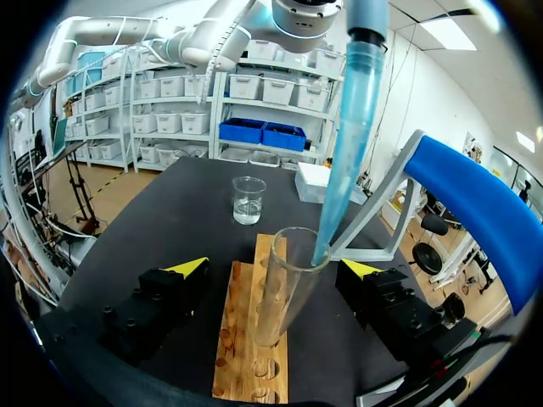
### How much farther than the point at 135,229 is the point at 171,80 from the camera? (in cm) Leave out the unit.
106.7

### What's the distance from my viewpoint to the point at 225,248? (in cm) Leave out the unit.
30.6

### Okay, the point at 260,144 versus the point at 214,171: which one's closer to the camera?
point at 214,171

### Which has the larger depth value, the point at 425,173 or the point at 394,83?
point at 394,83

